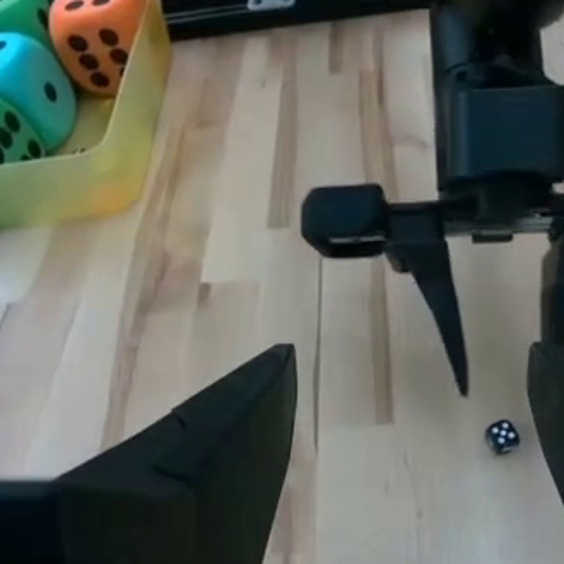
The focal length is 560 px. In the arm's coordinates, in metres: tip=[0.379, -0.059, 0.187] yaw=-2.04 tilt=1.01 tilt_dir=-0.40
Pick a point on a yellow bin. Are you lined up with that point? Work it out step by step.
Yellow bin: at (81, 183)
Where the gripper would land, going straight down: (436, 556)
Gap right in the picture ≈ -0.241 m
Gap up in the picture ≈ 0.246 m
Picture right, in the arm's axes = (cos(yaw), sin(yaw)) = (cos(-2.04), sin(-2.04)) = (-0.452, -0.892)
Picture up, in the arm's axes = (-sin(yaw), cos(yaw)) = (0.892, -0.452)
Move = gap right * picture right + gap up * picture up = -0.241 * (-0.452, -0.892) + 0.246 * (0.892, -0.452) = (0.328, 0.104) m
Target = tip + move = (0.379, -0.059) + (0.328, 0.104) = (0.707, 0.045) m
Distance to move = sqrt(0.328^2 + 0.104^2) = 0.344 m
Lined up (within 0.02 m)? 0.344 >= 0.02, so no
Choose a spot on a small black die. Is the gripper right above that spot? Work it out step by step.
Small black die: at (503, 438)
Where the gripper would land, going straight down: (436, 556)
Gap right in the picture ≈ 0.039 m
Gap up in the picture ≈ 0.054 m
Picture right, in the arm's axes = (cos(yaw), sin(yaw)) = (cos(-2.04), sin(-2.04)) = (-0.452, -0.892)
Picture up, in the arm's axes = (-sin(yaw), cos(yaw)) = (0.892, -0.452)
Move = gap right * picture right + gap up * picture up = 0.039 * (-0.452, -0.892) + 0.054 * (0.892, -0.452) = (0.031, -0.059) m
Target = tip + move = (0.379, -0.059) + (0.031, -0.059) = (0.410, -0.118) m
Distance to move = sqrt(0.031^2 + (-0.059)^2) = 0.067 m
Lined up (within 0.02 m)? 0.067 >= 0.02, so no
